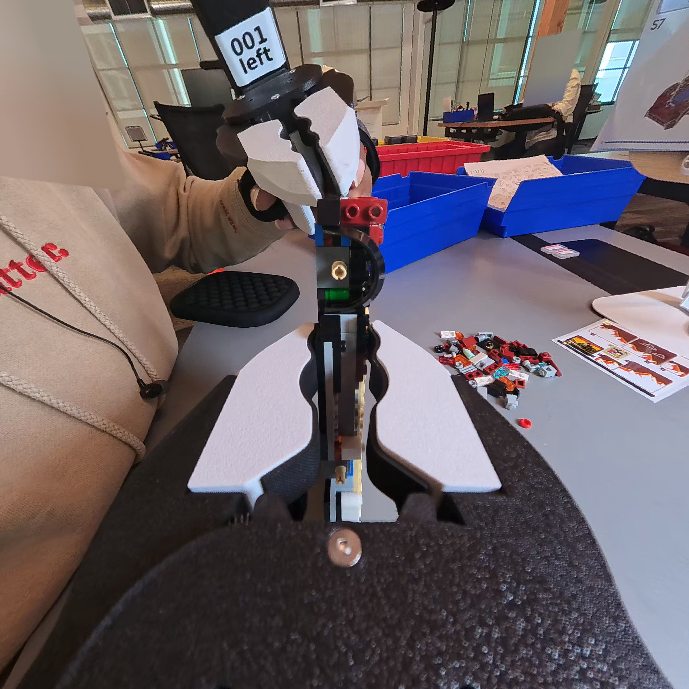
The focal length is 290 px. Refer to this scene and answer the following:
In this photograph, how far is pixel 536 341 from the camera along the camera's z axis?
0.318 meters

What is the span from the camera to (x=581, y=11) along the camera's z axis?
4.309 meters

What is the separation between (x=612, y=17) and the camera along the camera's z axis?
3.844 metres

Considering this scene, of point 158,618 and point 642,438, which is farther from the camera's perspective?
point 642,438

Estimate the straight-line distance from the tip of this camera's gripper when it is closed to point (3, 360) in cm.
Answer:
19.6

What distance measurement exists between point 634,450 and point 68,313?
0.423 meters

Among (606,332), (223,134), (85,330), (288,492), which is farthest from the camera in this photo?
(606,332)

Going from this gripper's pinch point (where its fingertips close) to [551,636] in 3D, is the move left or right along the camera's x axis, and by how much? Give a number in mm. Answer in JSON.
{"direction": "right", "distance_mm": 29}

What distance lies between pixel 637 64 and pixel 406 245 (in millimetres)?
288

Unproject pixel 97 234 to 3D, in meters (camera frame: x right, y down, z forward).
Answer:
(-0.218, -0.097, 0.255)

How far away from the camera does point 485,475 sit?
65 mm

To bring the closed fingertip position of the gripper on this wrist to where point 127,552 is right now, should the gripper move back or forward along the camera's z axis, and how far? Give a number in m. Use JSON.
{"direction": "back", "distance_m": 0.092}

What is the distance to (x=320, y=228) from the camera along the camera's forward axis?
10.3cm

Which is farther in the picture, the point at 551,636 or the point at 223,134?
the point at 223,134

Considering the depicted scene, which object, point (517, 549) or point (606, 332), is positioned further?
point (606, 332)

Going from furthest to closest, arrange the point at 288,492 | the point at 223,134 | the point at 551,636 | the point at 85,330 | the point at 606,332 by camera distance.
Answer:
the point at 606,332
the point at 85,330
the point at 223,134
the point at 288,492
the point at 551,636

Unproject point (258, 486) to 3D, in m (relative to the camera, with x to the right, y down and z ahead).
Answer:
(-0.019, 0.031, 0.063)

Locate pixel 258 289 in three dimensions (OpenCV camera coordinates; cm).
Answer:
(-12.5, -7.9, 42.0)

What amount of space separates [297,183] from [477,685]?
161 mm

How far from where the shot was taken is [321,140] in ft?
0.454

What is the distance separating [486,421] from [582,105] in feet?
15.384

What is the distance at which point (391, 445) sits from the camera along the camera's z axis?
2.81 inches

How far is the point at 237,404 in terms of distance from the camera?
0.272ft

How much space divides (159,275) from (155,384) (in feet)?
1.152

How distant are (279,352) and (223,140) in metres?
0.159

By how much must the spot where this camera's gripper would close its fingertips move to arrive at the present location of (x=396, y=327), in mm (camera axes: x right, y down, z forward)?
(65, -13, 215)

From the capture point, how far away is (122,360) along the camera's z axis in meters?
0.236
